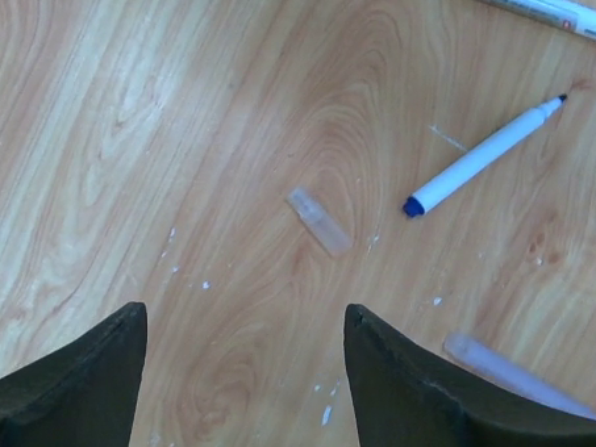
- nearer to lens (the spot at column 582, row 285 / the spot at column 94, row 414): The spot at column 94, row 414.
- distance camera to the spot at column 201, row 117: 8.3 inches.
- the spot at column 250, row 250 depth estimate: 8.5 inches.
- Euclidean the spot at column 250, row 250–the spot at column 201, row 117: 2.3 inches.
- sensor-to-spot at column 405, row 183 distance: 9.0 inches.
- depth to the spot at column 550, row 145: 9.5 inches.
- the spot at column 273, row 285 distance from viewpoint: 8.6 inches.
